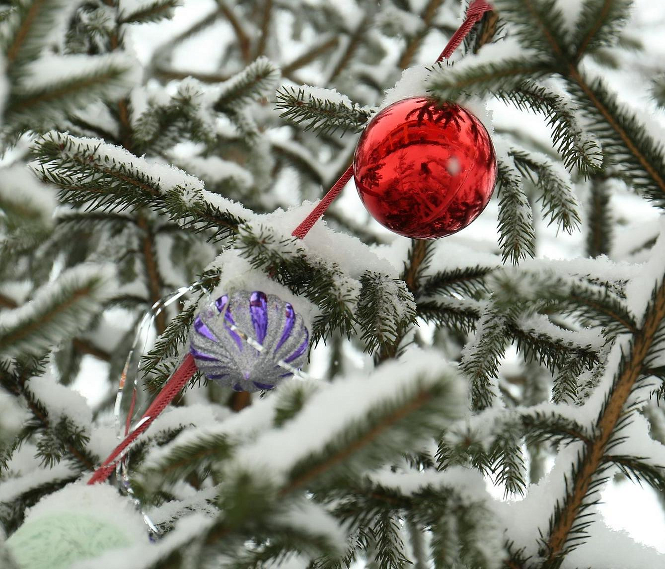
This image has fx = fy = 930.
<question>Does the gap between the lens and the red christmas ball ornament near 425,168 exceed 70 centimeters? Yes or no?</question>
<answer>no</answer>
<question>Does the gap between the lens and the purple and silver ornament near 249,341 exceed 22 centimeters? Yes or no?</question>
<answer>yes</answer>
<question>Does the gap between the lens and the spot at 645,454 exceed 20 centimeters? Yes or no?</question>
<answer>yes</answer>
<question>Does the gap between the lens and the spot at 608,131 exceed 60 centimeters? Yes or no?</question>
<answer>no</answer>
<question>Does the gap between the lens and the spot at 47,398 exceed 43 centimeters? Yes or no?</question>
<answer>yes</answer>
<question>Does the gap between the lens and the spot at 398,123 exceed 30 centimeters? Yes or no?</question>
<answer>yes</answer>
